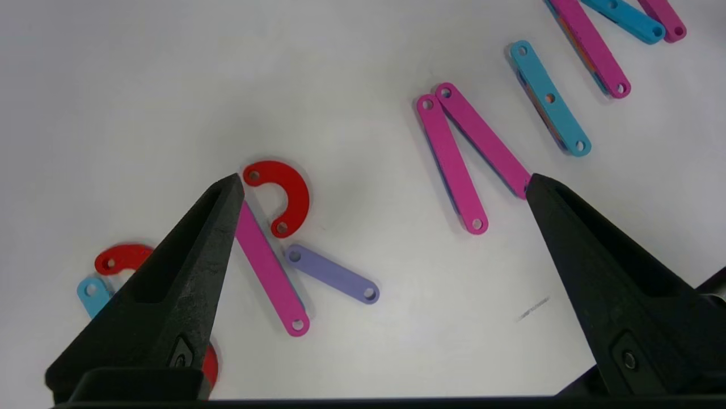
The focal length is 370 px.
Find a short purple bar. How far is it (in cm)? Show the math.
Pixel: (331, 274)
Edge pixels: (285, 250), (378, 297)
Size in pixels = √((378 - 285)² + (297 - 250)²) = 104 px
Real size ≈ 8.9 cm
Distance = focal length · real size / size in pixels = 370 · 8.9 / 104 = 31.7 cm
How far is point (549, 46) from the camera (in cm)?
34.2
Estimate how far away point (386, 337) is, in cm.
31.4
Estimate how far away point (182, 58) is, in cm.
32.2
